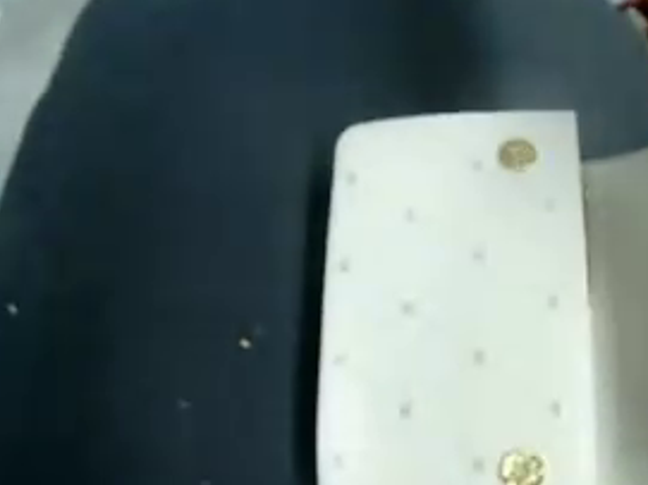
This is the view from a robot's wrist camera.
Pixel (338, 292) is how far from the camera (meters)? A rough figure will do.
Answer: 0.25 meters
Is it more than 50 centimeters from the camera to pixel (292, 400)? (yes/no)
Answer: No
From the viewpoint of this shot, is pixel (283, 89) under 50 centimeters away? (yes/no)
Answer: Yes
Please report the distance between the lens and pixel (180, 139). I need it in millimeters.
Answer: 287 millimeters
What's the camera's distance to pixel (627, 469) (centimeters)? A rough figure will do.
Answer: 19 centimeters
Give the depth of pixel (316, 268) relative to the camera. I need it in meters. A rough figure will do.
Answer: 0.30 meters
